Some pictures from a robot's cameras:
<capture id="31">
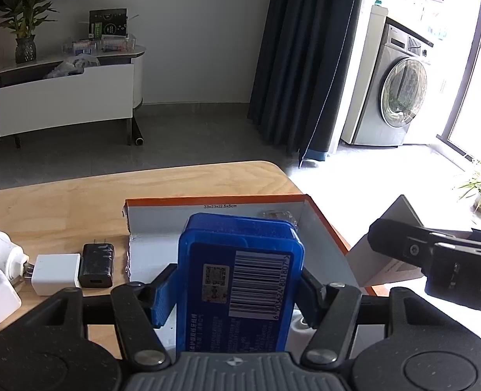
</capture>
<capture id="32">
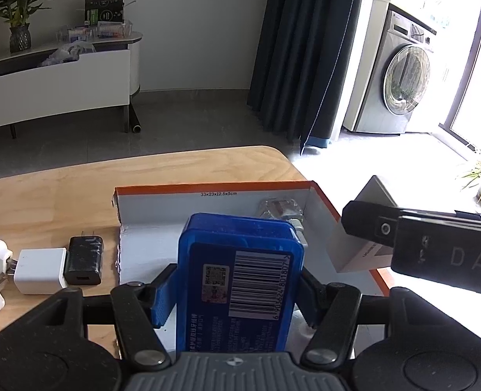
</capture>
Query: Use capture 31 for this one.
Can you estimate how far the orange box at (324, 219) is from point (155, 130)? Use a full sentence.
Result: The straight-line distance between point (155, 130) and the orange box at (324, 219) is 127.4 cm.
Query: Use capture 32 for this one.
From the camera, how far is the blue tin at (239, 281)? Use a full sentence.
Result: In camera coordinates, the blue tin at (239, 281) has a depth of 12.0 cm.
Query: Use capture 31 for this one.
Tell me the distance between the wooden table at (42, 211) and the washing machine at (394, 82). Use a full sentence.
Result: The estimated distance from the washing machine at (394, 82) to the wooden table at (42, 211) is 176.0 cm.
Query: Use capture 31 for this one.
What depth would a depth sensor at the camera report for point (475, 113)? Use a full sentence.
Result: Along the camera's viewing axis, point (475, 113) is 179.1 cm out.
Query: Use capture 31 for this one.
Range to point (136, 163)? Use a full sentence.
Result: The distance from the camera to point (136, 163) comes out to 115.7 cm.
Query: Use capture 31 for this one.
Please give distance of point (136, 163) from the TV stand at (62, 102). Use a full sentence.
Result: The 3D distance between point (136, 163) and the TV stand at (62, 102) comes to 40.4 cm.
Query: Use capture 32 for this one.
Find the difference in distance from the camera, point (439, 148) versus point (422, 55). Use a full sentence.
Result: From the viewpoint, point (439, 148) is farther than point (422, 55) by approximately 42.9 cm.
